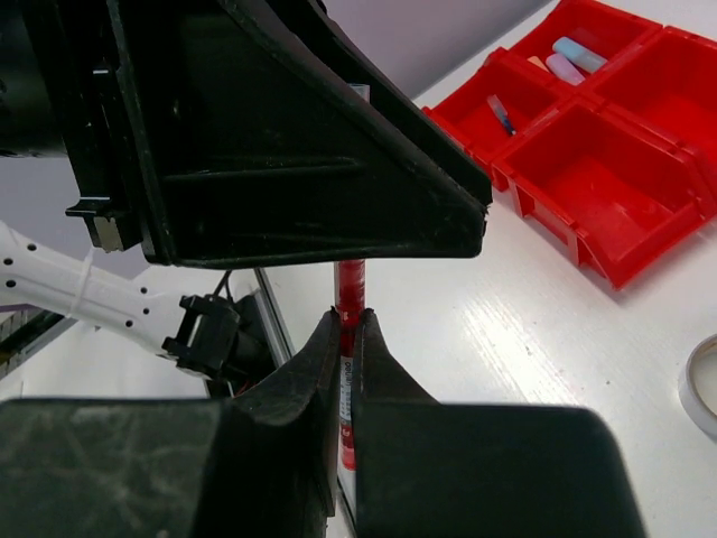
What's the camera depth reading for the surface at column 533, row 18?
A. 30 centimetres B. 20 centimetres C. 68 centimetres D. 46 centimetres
C
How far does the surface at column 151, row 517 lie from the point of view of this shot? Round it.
3 centimetres
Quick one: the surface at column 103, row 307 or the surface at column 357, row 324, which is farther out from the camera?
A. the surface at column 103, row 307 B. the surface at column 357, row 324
A
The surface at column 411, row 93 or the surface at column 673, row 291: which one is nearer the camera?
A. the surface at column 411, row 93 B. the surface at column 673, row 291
B
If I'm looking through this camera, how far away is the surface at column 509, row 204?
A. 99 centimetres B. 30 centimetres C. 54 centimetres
C
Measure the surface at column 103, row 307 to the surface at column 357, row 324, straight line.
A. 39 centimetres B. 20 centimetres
A
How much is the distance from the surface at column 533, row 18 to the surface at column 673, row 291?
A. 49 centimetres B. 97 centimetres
A
